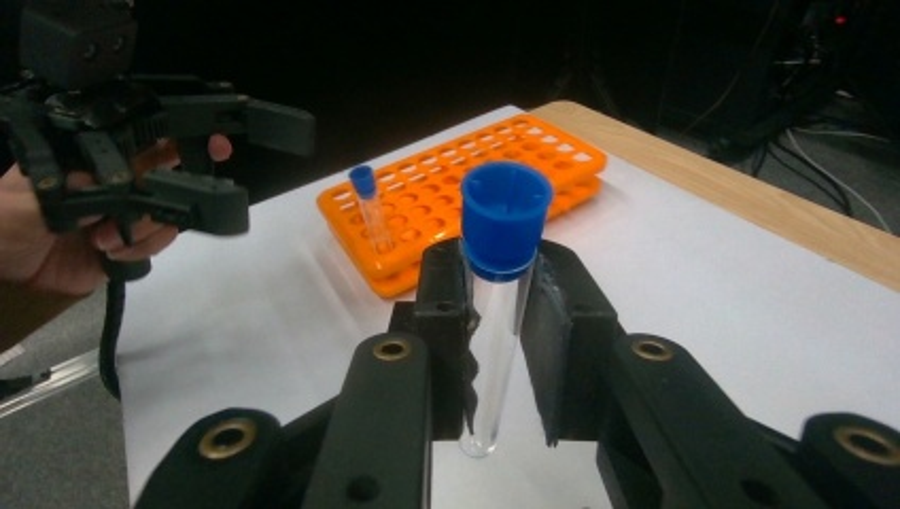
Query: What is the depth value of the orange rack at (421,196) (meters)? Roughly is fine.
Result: 0.40
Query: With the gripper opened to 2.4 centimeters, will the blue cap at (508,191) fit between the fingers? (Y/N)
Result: Y.
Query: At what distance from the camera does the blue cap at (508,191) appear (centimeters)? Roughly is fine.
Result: 7
